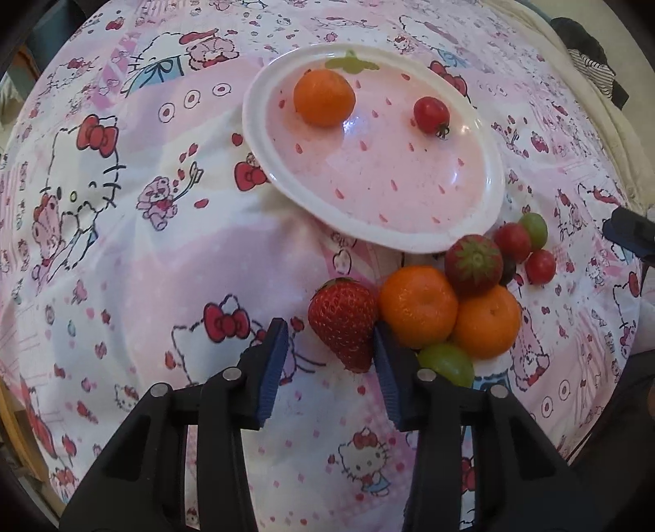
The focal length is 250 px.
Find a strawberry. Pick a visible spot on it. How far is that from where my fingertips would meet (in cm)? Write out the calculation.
Where the fingertips would meet: at (328, 328), depth ≈ 13.1 cm
Strawberry: at (343, 323), depth ≈ 10.5 cm
Forward = object depth - fingertip depth = 10.5 - 13.1 = -2.6 cm
Right of the fingertips ≈ 0.6 cm
Down from the fingertips ≈ -0.9 cm
Total distance = sqrt(forward^2 + right^2 + down^2) = sqrt((-2.6)^2 + 0.6^2 + (-0.9)^2) = 2.8 cm
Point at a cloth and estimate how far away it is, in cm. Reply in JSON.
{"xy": [164, 266], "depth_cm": 10.4}
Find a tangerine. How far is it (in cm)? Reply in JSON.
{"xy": [418, 305], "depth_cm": 11.0}
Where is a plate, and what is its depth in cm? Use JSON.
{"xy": [262, 135], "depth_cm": 12.9}
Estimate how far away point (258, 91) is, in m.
0.13
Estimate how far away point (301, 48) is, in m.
0.15
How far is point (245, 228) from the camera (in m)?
0.12
